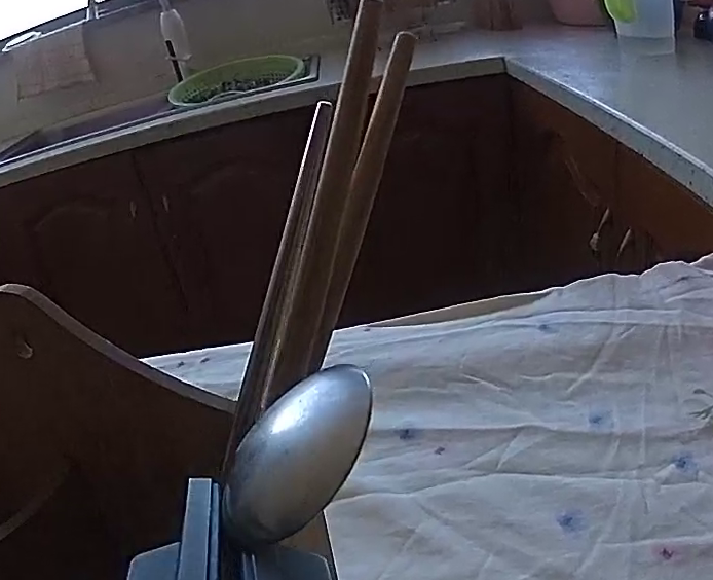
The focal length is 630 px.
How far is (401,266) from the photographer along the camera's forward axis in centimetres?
126.0

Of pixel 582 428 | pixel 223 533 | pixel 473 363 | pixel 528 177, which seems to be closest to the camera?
pixel 223 533

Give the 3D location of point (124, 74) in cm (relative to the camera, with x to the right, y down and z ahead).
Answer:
(-59.4, -58.8, 154.6)

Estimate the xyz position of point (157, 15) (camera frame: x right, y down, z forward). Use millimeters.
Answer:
(-485, -725, 1487)

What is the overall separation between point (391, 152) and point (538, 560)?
97.1 centimetres

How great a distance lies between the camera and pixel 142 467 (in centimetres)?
15.2

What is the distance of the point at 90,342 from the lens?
14.5cm

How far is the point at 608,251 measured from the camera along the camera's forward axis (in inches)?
30.09

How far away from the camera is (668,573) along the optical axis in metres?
0.232

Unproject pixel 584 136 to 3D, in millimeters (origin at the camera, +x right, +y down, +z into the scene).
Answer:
(308, -202, 787)

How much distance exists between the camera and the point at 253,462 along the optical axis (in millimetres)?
99

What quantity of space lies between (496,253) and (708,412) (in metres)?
0.948

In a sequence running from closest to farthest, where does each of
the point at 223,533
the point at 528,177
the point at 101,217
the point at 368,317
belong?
the point at 223,533 < the point at 528,177 < the point at 101,217 < the point at 368,317

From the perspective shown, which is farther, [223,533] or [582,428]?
[582,428]

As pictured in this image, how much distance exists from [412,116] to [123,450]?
1047 mm

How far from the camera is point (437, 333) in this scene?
416mm

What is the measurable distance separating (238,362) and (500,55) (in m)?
0.894

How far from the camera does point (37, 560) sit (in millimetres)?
135

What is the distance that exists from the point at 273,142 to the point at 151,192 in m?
0.259

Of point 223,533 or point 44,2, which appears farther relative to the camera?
point 44,2

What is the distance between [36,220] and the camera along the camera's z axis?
3.869ft

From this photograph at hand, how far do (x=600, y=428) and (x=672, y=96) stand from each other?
0.556 metres

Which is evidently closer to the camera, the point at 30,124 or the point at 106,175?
the point at 106,175
